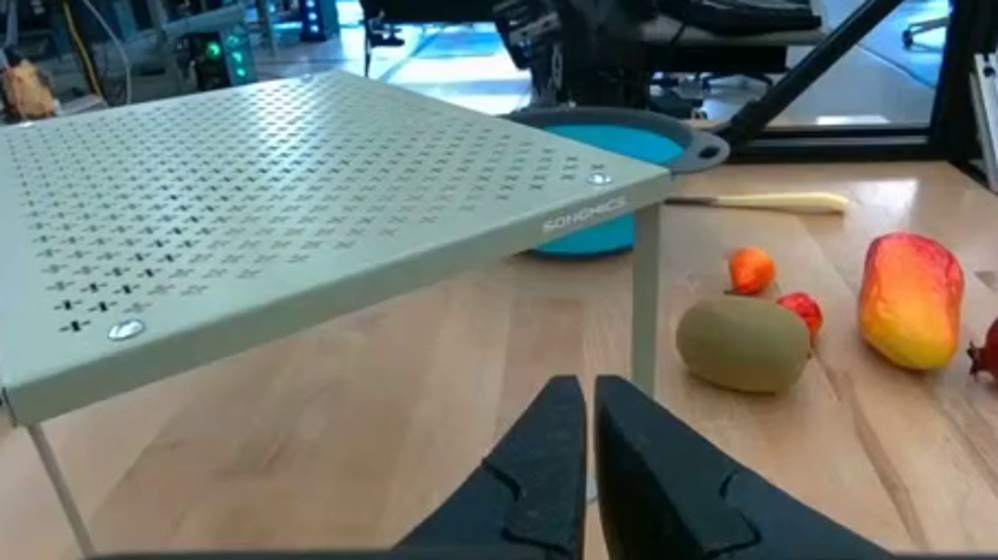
Input: If the hand sits mid-frame, which side of it, right or left, has less room to spare because of the oval brown-green fruit at x=740, y=335?
Output: right
Input: Sliding the oval brown-green fruit at x=740, y=335 straight sideways out of the frame, which way is the shorter trip, left or right?
Output: right
